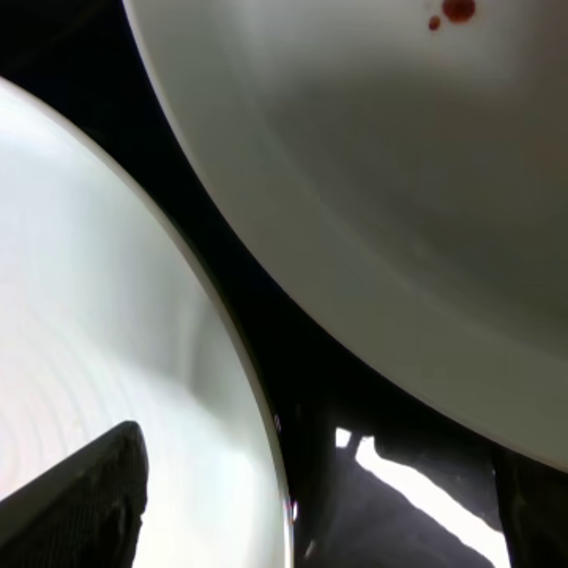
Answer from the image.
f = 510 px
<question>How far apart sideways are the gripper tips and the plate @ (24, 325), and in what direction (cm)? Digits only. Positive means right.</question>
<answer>-7.2</answer>
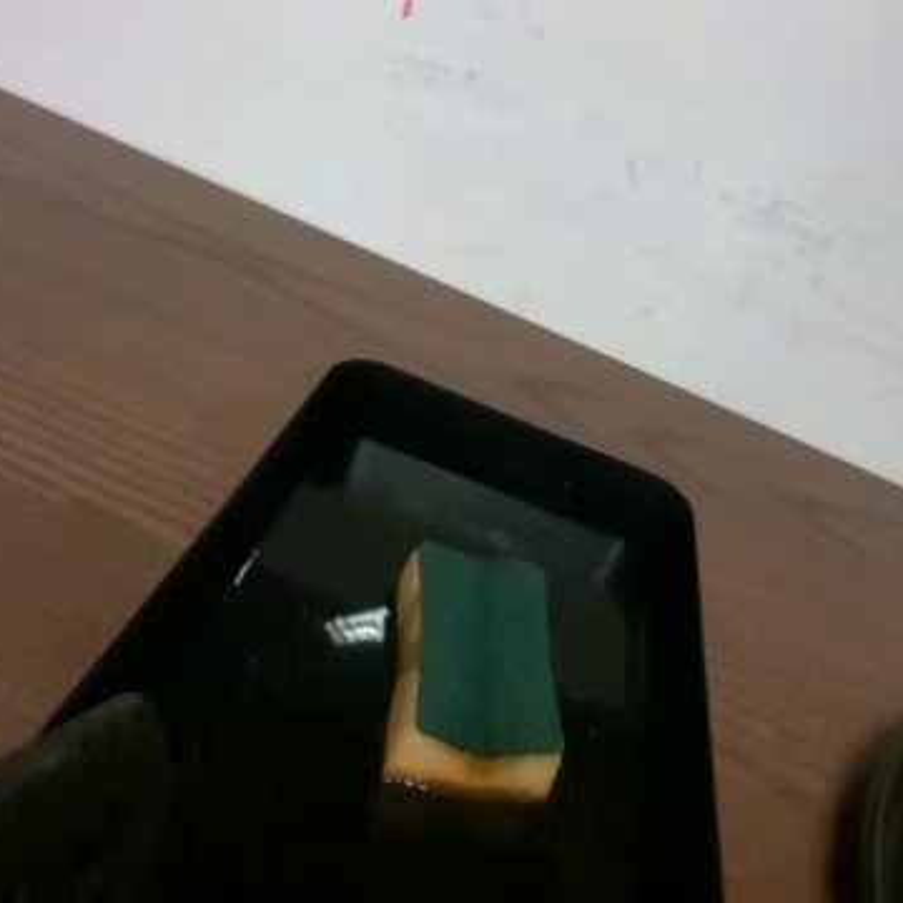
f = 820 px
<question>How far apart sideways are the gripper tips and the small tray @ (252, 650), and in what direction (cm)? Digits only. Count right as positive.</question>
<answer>-10.5</answer>
